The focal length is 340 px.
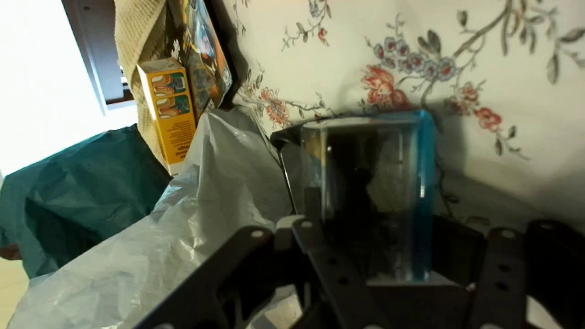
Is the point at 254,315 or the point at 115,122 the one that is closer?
the point at 254,315

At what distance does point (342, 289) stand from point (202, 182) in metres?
0.197

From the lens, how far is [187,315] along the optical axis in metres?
0.081

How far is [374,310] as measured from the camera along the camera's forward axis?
7.4 centimetres

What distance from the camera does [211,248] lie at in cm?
24.1

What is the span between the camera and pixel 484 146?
125 mm

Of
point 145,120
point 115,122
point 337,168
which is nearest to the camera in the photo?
point 337,168

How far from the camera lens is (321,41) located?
186 mm

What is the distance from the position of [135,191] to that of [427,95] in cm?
44.8

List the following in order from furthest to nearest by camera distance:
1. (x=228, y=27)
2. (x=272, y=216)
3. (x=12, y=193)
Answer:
(x=12, y=193), (x=228, y=27), (x=272, y=216)

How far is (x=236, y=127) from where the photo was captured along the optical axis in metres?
0.308

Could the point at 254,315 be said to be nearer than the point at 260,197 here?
Yes

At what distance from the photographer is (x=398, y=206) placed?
0.437 ft

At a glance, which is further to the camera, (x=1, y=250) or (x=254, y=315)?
(x=1, y=250)

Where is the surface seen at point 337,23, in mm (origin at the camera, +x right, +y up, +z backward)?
(21, 73, -169)

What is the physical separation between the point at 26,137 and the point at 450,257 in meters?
1.178

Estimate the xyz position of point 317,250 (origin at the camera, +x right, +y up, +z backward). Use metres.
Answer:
(0.007, -0.026, -0.103)

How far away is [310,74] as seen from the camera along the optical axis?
0.678 ft

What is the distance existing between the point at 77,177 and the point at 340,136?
468mm

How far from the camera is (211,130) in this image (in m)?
0.298

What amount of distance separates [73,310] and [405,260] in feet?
0.814

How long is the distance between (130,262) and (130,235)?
0.73 inches

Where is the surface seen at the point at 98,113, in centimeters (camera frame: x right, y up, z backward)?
(-59.8, 16.4, -102.3)
